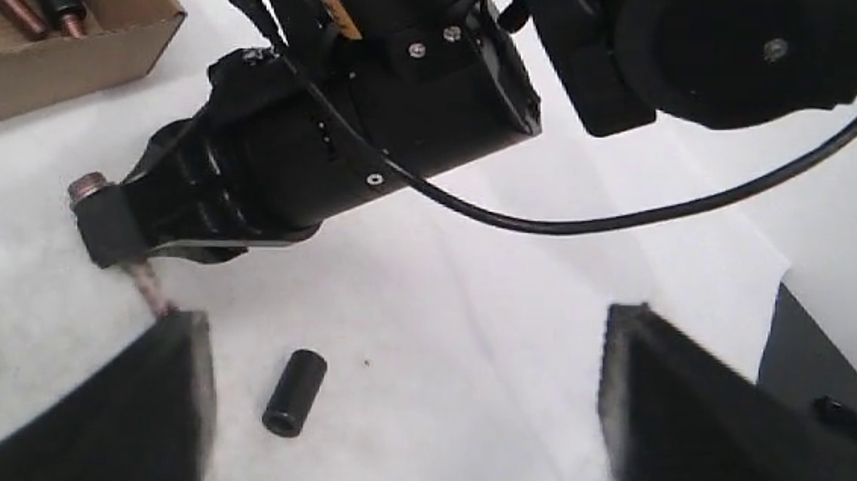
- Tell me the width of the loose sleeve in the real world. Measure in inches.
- 0.7 in
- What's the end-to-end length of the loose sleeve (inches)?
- 1.4 in
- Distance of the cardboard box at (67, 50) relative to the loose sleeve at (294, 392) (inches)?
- 6.6 in
